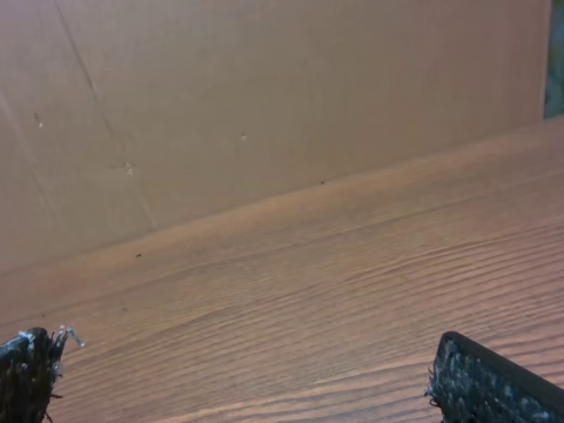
The scene depth at pixel [59, 67] is 0.527m.
The 3D distance between pixel [55, 118] and pixel [17, 270] comes to 0.293m.
With pixel [61, 313] set to zero depth, pixel [17, 270] sits at 0.160m.
Pixel [371, 293] lies at roughly 0.377m from the camera.
The depth of pixel [55, 118] is 0.554m.
From the viewpoint of this photo, pixel [363, 86] is 0.594m away.
